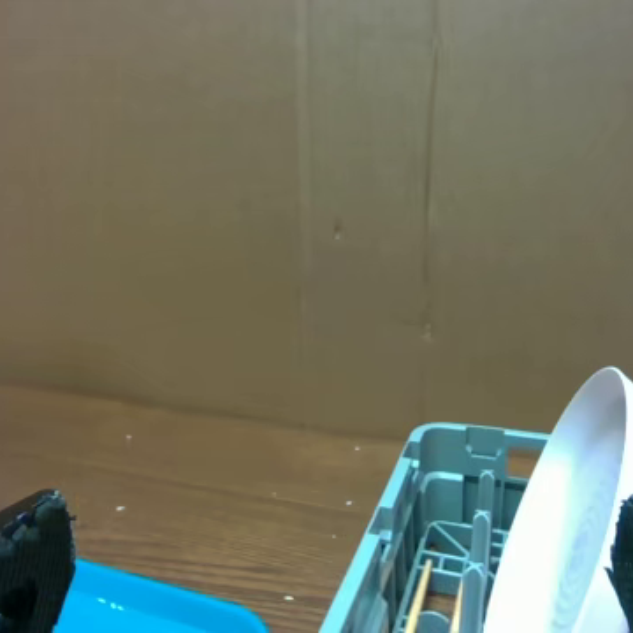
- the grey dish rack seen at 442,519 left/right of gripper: Right.
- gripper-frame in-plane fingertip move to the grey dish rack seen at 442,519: Right: 8.1 cm and down: 27.7 cm.
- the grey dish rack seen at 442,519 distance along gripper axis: 28.5 cm.
